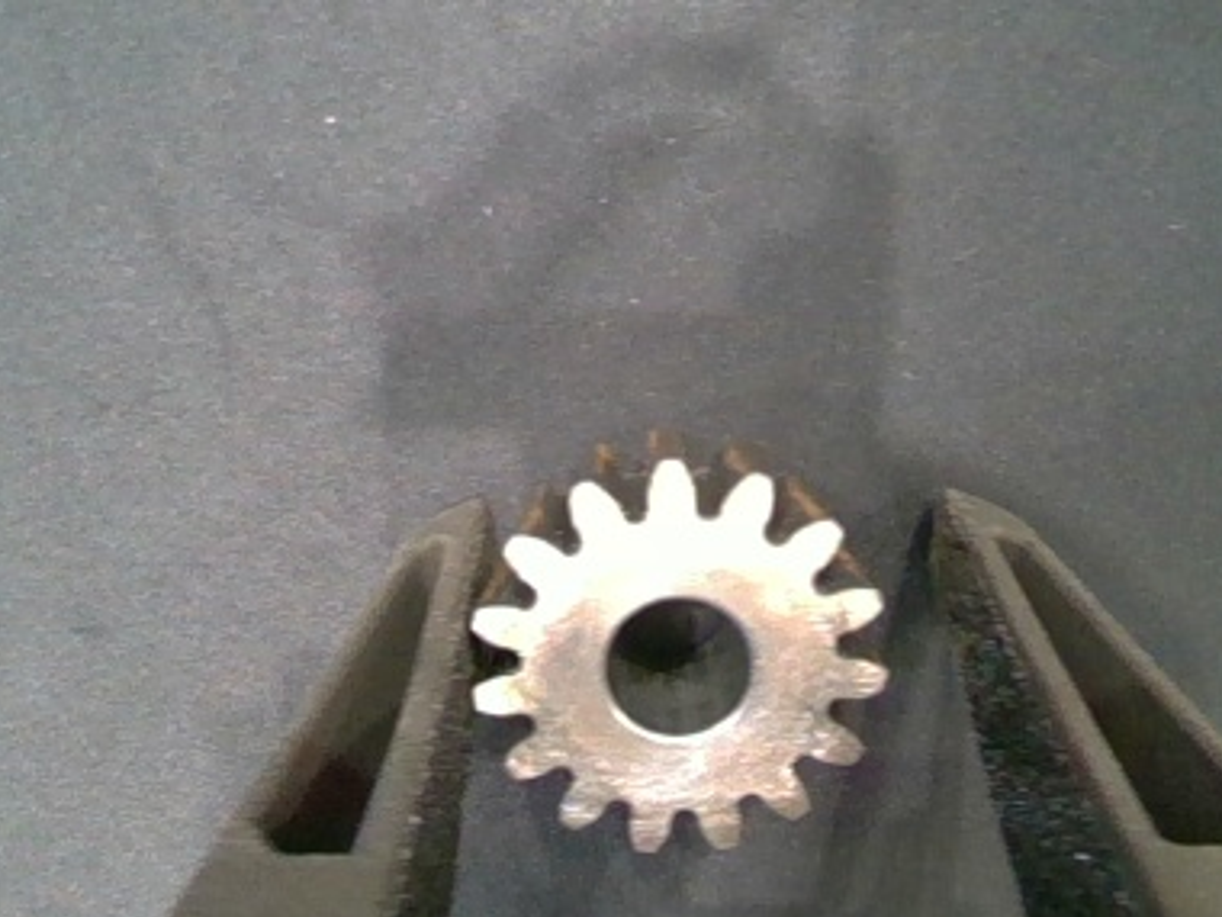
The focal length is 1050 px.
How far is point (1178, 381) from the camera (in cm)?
11.9
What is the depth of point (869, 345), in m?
0.12
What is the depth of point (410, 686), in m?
0.09
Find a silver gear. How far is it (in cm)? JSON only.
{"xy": [673, 558], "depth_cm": 10.0}
